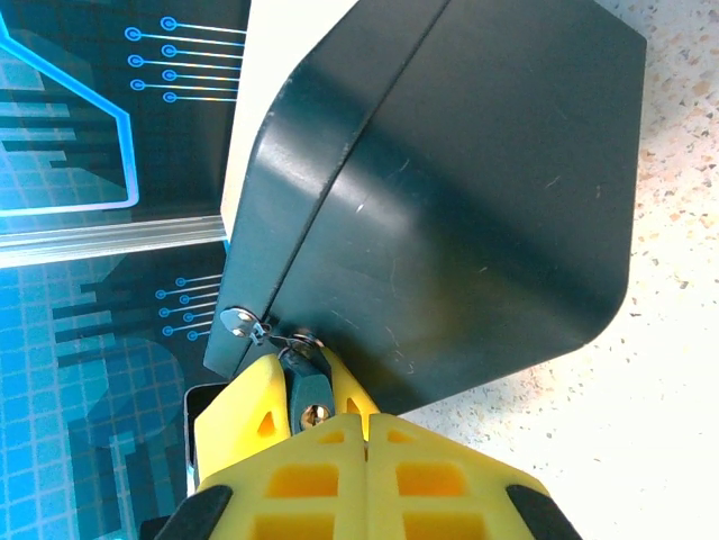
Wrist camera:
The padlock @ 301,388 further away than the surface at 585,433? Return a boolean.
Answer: false
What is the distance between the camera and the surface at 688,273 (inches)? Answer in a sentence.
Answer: The distance between the lens and the surface at 688,273 is 5.7 in.
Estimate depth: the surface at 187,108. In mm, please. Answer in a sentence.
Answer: Along the camera's viewing axis, the surface at 187,108 is 628 mm out.
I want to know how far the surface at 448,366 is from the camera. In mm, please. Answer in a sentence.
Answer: From where the picture was taken, the surface at 448,366 is about 111 mm away.
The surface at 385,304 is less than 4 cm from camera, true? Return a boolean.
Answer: false
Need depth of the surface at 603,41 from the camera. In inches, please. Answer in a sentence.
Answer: From the viewpoint of this photo, the surface at 603,41 is 4.8 in away.
